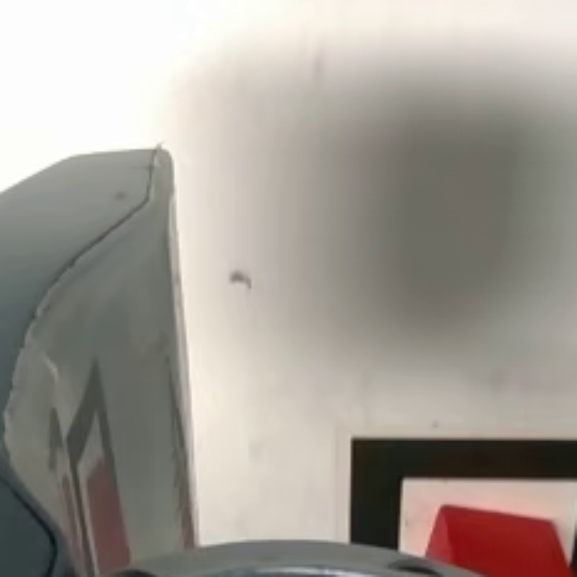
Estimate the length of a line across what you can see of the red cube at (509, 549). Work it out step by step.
True size ≈ 4.6 cm
Opposite edges: (431, 536), (568, 560)
Apparent size = √((568 - 431)² + (560 - 536)²) = 139 px
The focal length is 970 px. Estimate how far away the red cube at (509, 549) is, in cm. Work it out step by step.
Depth = focal length × true size / apparent size = 970 × 4.6 / 139 = 32.1 cm
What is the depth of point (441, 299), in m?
0.309
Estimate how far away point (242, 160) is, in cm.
29.6
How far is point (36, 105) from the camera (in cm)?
29.5
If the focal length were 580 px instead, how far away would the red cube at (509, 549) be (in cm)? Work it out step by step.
Depth = focal length × true size / apparent size = 580 × 4.6 / 139 = 19.2 cm
